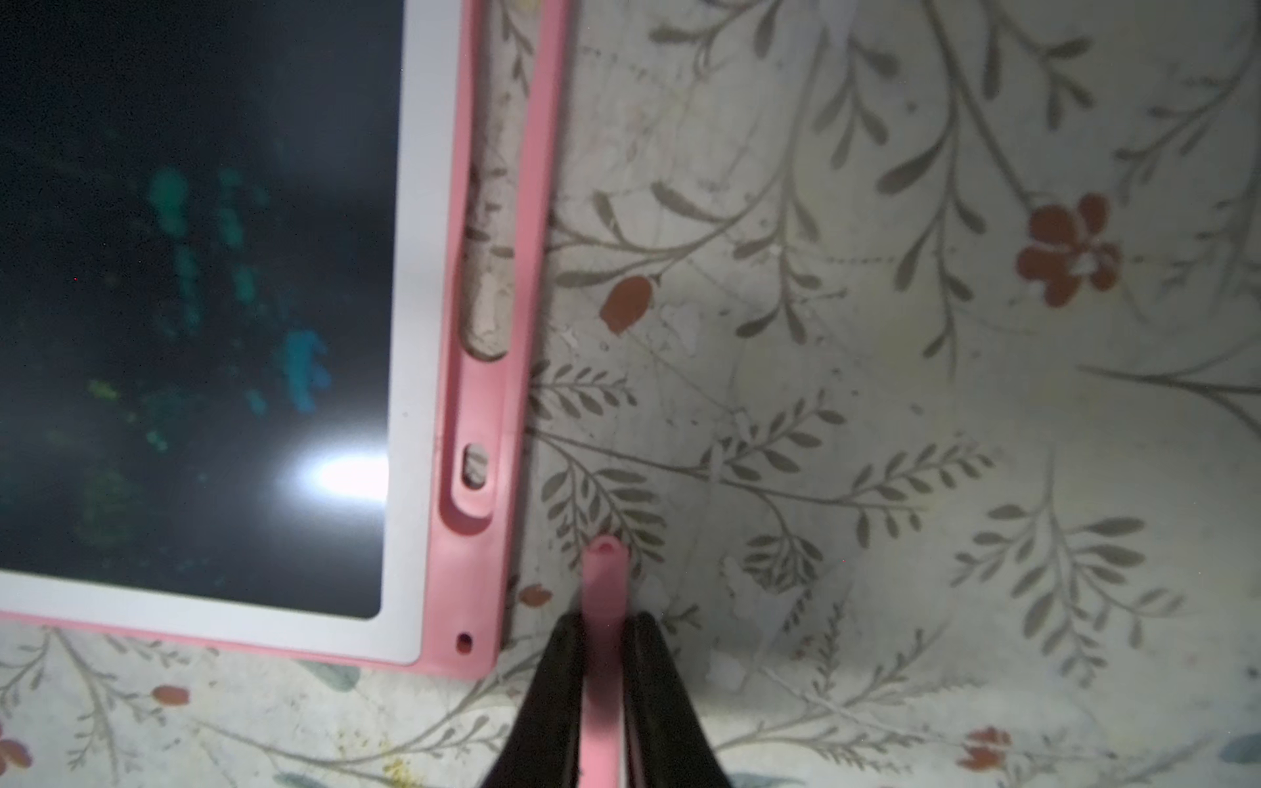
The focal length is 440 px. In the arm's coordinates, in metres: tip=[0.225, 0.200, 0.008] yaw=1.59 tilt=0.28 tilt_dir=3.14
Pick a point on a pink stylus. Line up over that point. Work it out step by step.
Pink stylus: at (603, 580)
Where the gripper would land: (614, 639)
Error right in the image ~ -0.003 m
Error up in the image ~ 0.014 m
Image right, in the arm's axes = (cos(yaw), sin(yaw)) = (cos(1.59), sin(1.59)) = (-0.019, 1.000)
Image up, in the arm's axes = (-sin(yaw), cos(yaw)) = (-1.000, -0.019)
Move = error right * image right + error up * image up = -0.003 * (-0.019, 1.000) + 0.014 * (-1.000, -0.019) = (-0.014, -0.003) m
New position = tip + move = (0.225, 0.200) + (-0.014, -0.003) = (0.211, 0.197) m
Distance to move = sqrt((-0.014)**2 + (-0.003)**2) = 0.014 m
Lined up already (within 0.02 m)? 0.014 < 0.02, so yes
